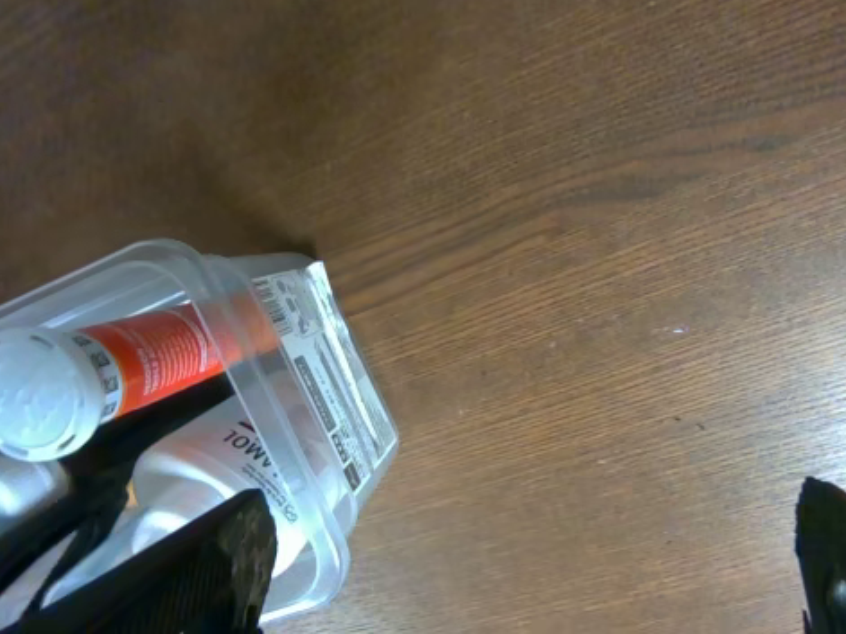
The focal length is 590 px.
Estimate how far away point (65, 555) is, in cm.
18.9
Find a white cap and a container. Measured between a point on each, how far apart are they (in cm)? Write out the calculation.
White cap: at (36, 397), depth ~ 14.3 cm
Container: at (155, 275), depth ~ 18.0 cm
Offset across the image ~ 3.3 cm
Depth offset = 18.0 - 14.3 = 3.7 cm
Distance = sqrt(offset across the image**2 + depth offset**2) = sqrt(3.3**2 + 3.7**2) = 5.0 cm
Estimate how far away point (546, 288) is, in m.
0.26
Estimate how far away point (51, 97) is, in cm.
28.2
